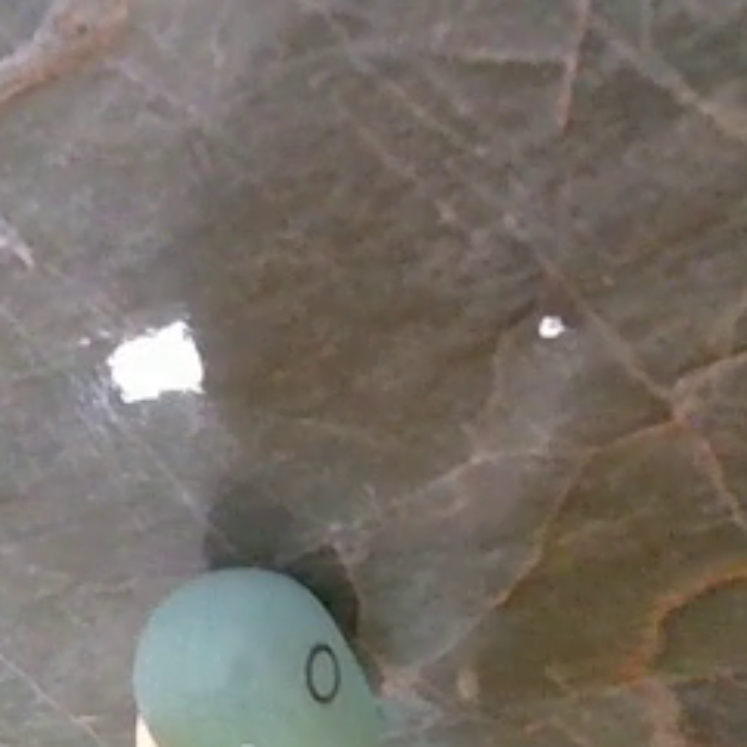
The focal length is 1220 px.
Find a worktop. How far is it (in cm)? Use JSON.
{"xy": [702, 100], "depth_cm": 6.2}
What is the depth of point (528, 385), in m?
0.076
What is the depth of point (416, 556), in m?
0.087
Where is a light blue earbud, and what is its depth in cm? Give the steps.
Position in the image: (258, 705)
Edges: (137, 705), (376, 705)
Span in pixels = 376 - 137 = 239 px
Real span ≈ 1.8 cm
Depth = focal length · real span / span in pixels = 1220 · 1.8 / 239 = 9.2 cm
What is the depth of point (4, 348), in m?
0.086
